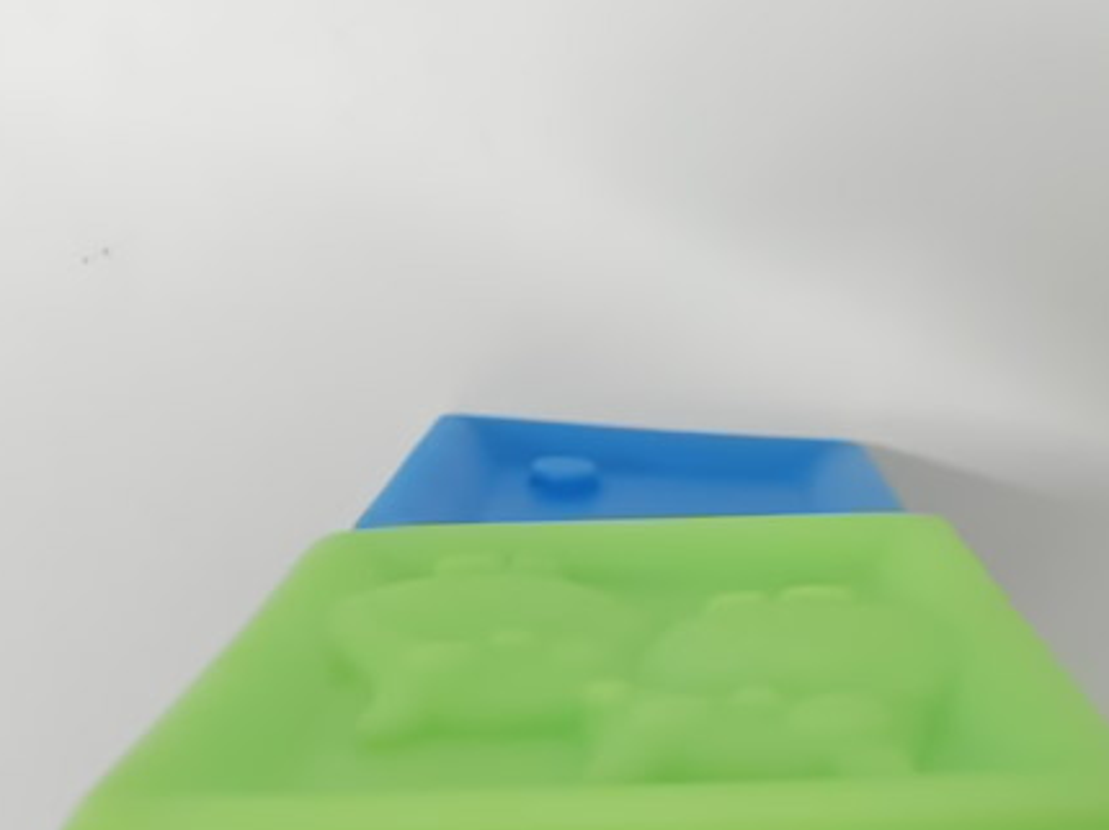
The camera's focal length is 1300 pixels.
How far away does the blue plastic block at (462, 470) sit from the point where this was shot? 5.6in
